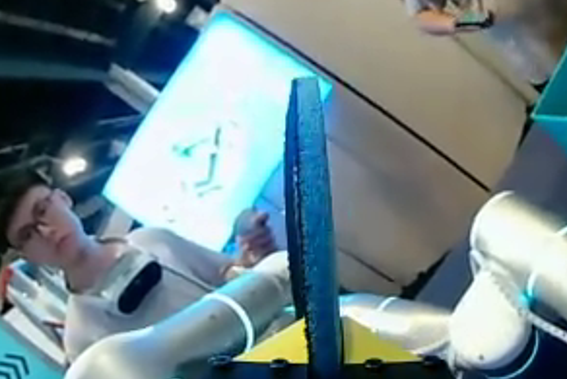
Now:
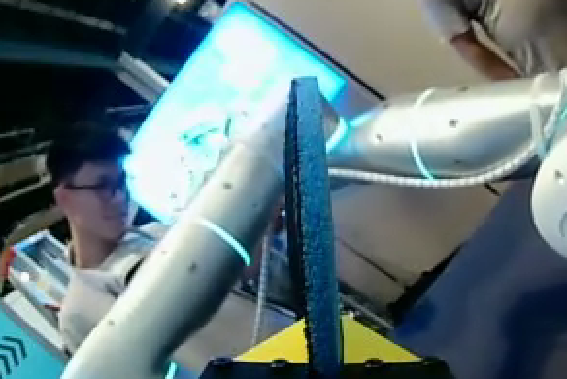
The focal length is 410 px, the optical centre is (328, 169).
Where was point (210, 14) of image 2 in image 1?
[198, 22]
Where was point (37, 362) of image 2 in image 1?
[40, 378]
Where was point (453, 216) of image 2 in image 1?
[446, 216]
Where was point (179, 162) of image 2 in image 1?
[171, 173]
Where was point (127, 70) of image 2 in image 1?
[117, 82]
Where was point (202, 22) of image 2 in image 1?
[191, 30]
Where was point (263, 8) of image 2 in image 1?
[246, 16]
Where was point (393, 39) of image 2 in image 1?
[379, 41]
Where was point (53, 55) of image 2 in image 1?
[43, 70]
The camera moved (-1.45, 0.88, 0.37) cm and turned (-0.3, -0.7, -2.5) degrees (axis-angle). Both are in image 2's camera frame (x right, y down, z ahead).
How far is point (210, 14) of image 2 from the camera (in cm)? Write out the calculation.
Same point in image 1: (198, 22)
Lens distortion: too large to triangulate
Depth by eye ≈ 619.9 cm
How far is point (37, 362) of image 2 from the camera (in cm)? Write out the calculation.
Same point in image 1: (40, 378)
Lens distortion: too large to triangulate
Depth by eye ≈ 182.5 cm
